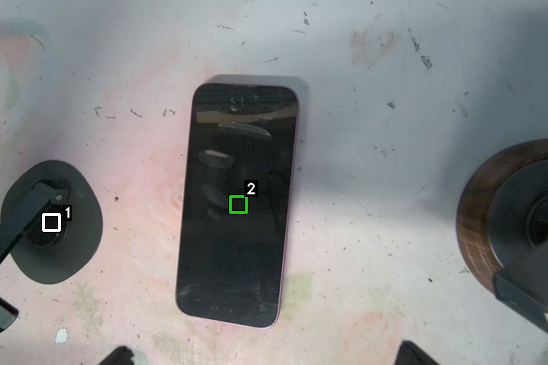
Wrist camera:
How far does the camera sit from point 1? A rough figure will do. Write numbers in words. One hundred ninety-seven millimetres
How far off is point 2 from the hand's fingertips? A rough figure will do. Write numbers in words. Ninety-seven millimetres
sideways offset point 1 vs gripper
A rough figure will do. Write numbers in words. One hundred forty-nine millimetres to the left
